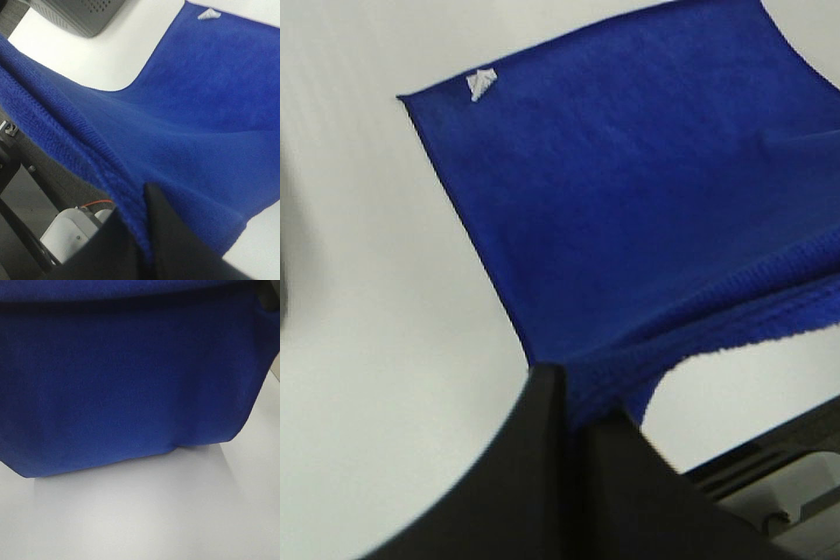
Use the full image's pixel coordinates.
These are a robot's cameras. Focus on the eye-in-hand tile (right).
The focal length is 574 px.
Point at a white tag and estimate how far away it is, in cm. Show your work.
Position in the image: (480, 84)
Endpoints: (470, 90), (491, 69)
Size in the image = √((491 - 470)² + (90 - 69)²) = 30 px
Real size ≈ 2.7 cm
Distance = focal length · real size / size in the image = 574 · 2.7 / 30 = 51.7 cm
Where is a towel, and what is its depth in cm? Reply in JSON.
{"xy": [657, 199], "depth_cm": 48.4}
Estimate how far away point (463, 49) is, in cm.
49.9
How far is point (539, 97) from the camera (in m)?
0.494
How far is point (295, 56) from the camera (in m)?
0.481
